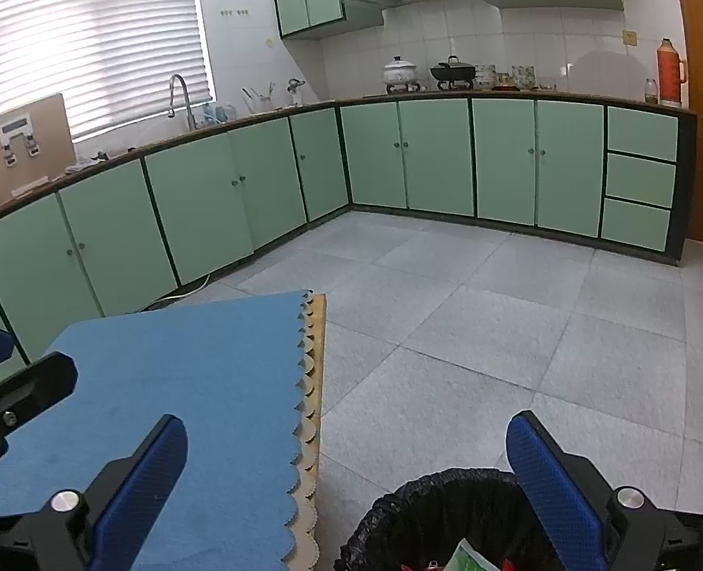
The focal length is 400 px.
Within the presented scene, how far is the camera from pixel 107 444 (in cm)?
39.8

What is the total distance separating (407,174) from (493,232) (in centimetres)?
64.1

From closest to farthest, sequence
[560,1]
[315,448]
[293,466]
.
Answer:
1. [293,466]
2. [315,448]
3. [560,1]

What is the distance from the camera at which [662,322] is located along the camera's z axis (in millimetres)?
1211

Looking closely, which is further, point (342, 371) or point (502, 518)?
point (342, 371)

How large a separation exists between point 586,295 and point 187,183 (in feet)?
6.264

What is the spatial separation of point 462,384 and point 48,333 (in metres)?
1.710

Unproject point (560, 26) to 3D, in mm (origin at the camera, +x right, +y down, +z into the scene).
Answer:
(1271, -1591, 1800)

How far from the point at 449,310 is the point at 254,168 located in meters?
1.323

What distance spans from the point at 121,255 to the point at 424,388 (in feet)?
4.748

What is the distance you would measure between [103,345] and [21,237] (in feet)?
3.780

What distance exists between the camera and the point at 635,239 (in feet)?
5.392

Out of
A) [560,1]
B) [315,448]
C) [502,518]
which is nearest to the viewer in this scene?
[315,448]

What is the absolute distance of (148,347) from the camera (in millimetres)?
590

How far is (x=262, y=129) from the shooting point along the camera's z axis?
82.44 inches

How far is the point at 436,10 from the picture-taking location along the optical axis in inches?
88.30

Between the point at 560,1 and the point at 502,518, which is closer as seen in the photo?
the point at 502,518

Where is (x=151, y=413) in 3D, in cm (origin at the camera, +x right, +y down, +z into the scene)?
(-25.8, 16.2, 44.8)

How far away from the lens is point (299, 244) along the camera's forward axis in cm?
241.7

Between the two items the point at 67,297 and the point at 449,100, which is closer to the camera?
the point at 67,297

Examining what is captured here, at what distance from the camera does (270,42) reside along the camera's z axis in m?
2.566

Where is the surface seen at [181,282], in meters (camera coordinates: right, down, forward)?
(-0.868, -0.022, 1.907)

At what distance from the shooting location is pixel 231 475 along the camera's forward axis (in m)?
0.351
